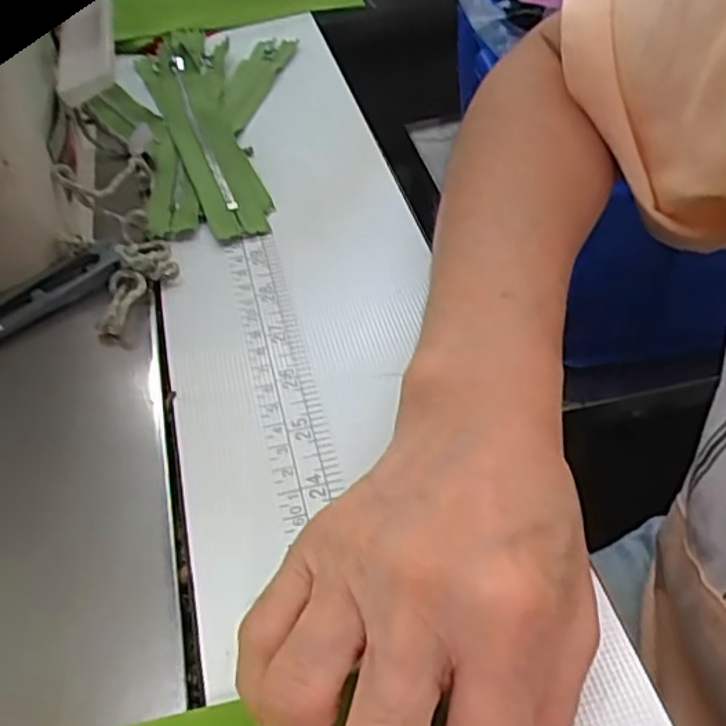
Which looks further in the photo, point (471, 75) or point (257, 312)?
point (471, 75)

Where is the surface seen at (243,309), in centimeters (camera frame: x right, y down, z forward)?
(-5.0, -2.2, 32.2)

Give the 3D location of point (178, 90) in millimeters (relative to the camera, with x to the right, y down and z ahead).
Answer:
(-105, -155, 440)

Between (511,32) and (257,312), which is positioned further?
(511,32)

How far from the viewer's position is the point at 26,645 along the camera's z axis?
2.097 feet

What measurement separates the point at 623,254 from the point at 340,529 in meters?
0.44

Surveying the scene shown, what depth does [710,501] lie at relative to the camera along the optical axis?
11.52 inches

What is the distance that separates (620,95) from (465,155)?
6.3cm

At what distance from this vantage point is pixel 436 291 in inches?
10.24

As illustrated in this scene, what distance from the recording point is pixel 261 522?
25.1cm

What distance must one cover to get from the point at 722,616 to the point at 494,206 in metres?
0.17

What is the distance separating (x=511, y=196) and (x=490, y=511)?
0.14 m

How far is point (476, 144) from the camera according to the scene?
298 millimetres

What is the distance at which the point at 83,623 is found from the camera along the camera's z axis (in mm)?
644

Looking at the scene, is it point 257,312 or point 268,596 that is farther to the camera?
point 257,312

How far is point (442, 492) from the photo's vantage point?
0.647 ft

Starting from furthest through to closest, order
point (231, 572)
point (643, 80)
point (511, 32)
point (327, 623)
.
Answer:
point (511, 32), point (643, 80), point (231, 572), point (327, 623)

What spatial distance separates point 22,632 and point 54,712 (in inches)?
2.75

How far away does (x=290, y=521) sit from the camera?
0.25 m

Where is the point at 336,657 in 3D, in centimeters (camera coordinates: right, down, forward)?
(-0.6, 6.6, 17.3)

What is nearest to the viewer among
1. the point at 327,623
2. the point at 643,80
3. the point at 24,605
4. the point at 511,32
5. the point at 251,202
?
the point at 327,623

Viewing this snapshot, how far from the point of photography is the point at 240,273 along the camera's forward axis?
0.34m

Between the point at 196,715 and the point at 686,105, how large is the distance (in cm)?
25.3
